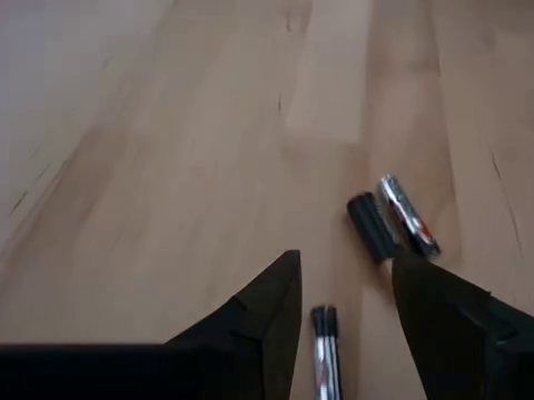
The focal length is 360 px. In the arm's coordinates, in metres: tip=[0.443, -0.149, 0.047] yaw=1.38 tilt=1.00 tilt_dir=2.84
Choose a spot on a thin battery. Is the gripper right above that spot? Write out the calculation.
Thin battery: at (325, 350)
Going straight down, the gripper lands at: (322, 311)
Error right in the picture ≈ 0.001 m
Error up in the picture ≈ -0.015 m
Picture right, in the arm's axes = (cos(yaw), sin(yaw)) = (cos(1.38), sin(1.38)) = (0.190, 0.982)
Picture up, in the arm's axes = (-sin(yaw), cos(yaw)) = (-0.982, 0.190)
Move = error right × picture right + error up × picture up = 0.001 × (0.190, 0.982) + (-0.015) × (-0.982, 0.190) = (0.015, -0.002) m
New position = tip + move = (0.443, -0.149) + (0.015, -0.002) = (0.458, -0.151) m
Length of the move = √(0.015² + (-0.002)²) = 0.015 m
Lined up (within 0.02 m)? 0.015 < 0.02, so yes
